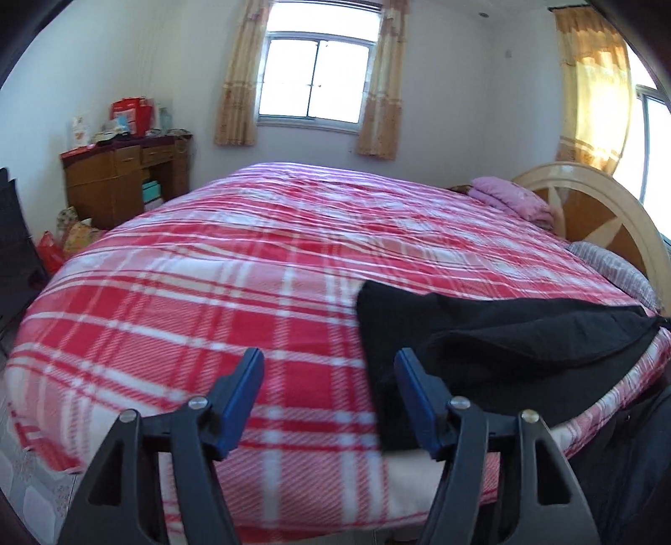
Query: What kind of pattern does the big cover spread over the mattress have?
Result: Red and white plaid
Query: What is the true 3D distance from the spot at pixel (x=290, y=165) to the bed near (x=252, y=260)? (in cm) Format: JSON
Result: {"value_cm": 120.8}
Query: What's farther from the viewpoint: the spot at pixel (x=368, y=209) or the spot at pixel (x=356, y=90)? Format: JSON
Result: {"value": "spot at pixel (x=356, y=90)"}
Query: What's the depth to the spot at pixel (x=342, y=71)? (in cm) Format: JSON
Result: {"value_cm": 178.2}
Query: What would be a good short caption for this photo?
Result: Robot gripper facing a bed in a sunlit bedroom
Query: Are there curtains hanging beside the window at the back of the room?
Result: Yes, there are.
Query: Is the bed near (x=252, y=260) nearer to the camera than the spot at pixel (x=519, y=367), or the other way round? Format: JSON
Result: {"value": "spot at pixel (x=519, y=367)"}
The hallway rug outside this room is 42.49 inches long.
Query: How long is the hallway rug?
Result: 42.49 inches
